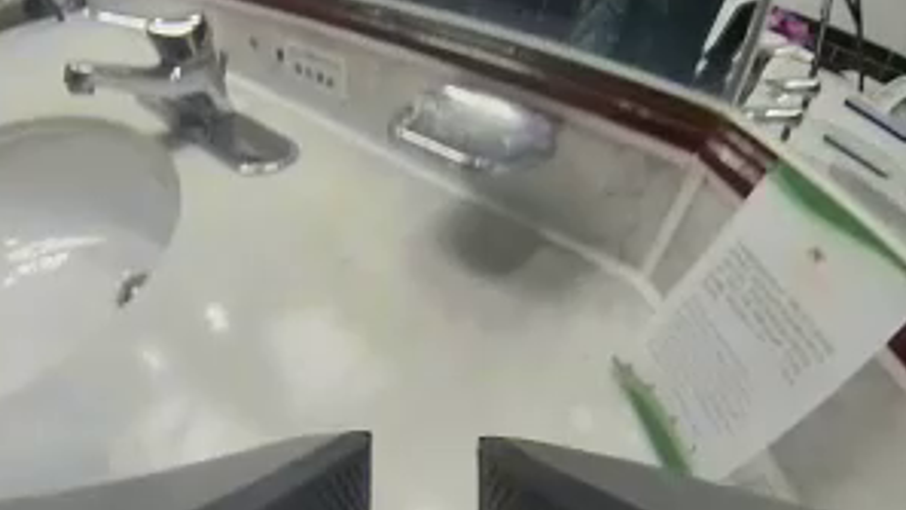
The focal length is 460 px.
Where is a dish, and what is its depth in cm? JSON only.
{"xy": [471, 129], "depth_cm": 30.5}
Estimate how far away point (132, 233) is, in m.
0.484
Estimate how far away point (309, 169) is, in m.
0.405
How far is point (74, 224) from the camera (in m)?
0.467
